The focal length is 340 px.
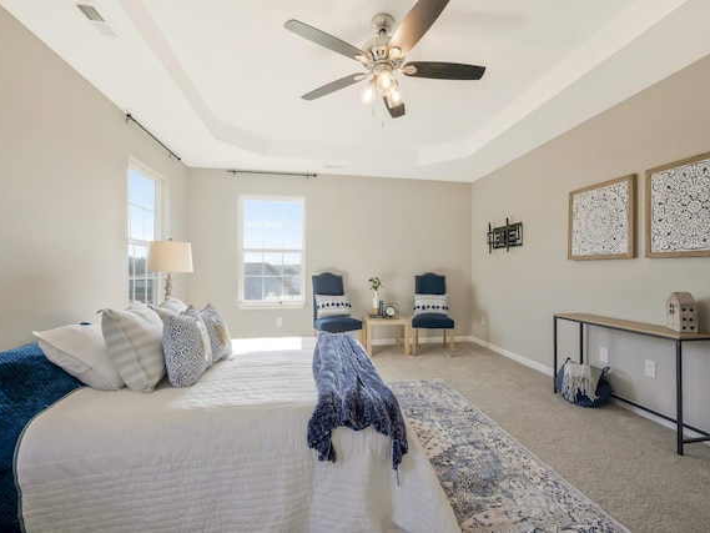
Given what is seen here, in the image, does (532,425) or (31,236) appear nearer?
(31,236)

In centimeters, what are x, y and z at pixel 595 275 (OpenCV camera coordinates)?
(222, 8, 305)

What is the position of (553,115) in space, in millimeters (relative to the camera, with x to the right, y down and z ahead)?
(1804, -1369, 3023)

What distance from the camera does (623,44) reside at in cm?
209

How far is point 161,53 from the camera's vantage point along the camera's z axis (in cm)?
242

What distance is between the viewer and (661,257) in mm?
2445

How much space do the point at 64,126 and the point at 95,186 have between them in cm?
45

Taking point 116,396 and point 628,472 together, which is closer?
point 116,396

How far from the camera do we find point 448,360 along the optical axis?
4.25m

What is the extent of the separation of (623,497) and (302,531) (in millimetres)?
1616

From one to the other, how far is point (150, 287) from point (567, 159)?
459 centimetres

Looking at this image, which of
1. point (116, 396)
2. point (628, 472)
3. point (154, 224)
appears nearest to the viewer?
point (116, 396)

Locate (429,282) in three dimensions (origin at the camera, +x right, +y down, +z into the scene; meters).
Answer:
(1.10, 0.24, 4.95)

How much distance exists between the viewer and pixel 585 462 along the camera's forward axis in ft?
6.55

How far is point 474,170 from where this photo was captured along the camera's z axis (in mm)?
4733

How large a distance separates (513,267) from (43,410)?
439 centimetres

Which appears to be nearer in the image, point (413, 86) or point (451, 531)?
point (451, 531)

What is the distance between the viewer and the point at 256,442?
1393 mm

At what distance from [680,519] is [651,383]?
50.8 inches

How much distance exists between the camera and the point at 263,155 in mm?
4273

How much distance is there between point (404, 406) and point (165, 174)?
11.8 feet

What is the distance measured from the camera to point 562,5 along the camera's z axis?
2015mm

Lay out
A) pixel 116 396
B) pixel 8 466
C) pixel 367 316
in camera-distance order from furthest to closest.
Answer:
1. pixel 367 316
2. pixel 116 396
3. pixel 8 466
